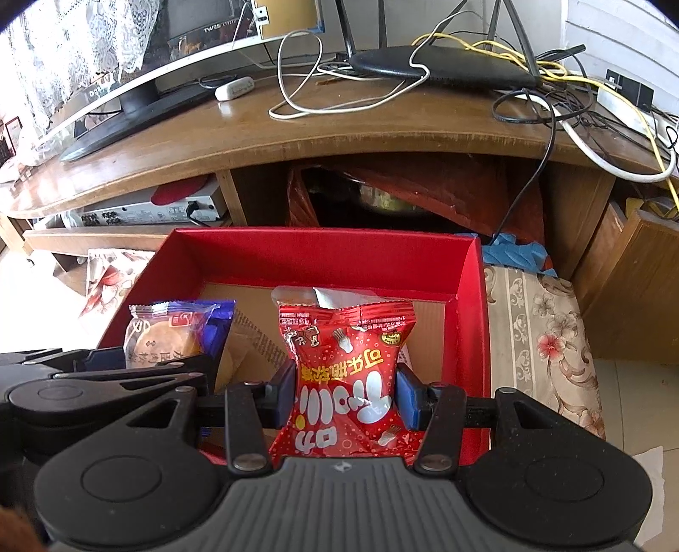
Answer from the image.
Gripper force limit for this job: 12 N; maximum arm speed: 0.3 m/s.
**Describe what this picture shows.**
A black gripper holds a red snack packet over an open red box containing other packaged items, in front of a wooden desk with a screen, a router and tangled cables.

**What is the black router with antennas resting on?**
The router is resting on the wooden desk.

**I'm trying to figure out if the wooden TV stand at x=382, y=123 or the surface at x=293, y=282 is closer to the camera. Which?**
the wooden TV stand at x=382, y=123

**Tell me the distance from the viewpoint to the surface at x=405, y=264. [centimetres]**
24.9 cm

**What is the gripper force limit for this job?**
The gripper force limit is 12 N.

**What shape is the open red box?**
The open red box is rectangular.

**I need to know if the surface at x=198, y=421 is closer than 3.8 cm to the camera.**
no

